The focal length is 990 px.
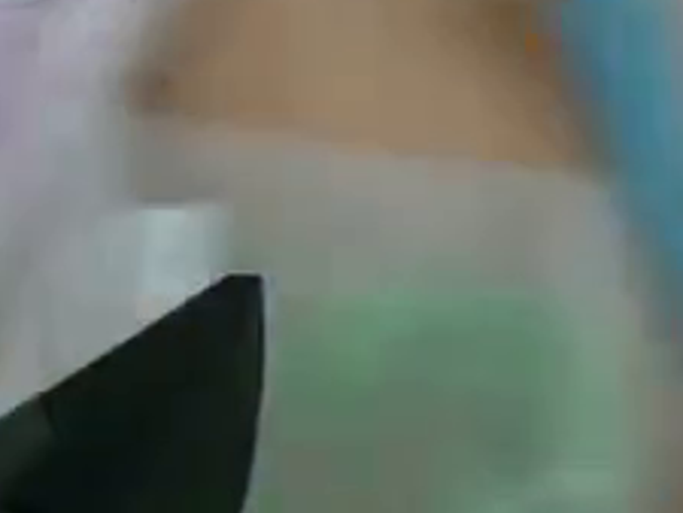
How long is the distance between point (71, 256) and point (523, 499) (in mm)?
73

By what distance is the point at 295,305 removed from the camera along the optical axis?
0.15 m

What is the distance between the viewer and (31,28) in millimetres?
151

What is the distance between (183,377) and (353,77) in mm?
85

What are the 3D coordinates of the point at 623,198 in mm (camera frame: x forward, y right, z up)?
(157, 46, 9)

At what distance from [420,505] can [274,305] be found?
0.115ft

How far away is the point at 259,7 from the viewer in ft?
0.52

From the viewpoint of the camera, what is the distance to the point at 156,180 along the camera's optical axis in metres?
0.15

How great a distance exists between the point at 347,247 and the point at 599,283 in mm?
40

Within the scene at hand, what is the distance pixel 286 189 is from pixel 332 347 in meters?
0.03

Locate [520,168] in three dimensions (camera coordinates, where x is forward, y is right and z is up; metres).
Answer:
(0.156, 0.029, 0.014)

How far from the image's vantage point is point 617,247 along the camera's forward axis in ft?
0.51

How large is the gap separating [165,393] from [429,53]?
96 millimetres

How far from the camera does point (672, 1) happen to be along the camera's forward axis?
168mm

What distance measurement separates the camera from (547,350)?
0.489 feet

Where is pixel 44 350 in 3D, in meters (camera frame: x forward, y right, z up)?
(0.140, -0.040, -0.013)

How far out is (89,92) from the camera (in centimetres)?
15.0

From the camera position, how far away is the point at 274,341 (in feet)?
0.47
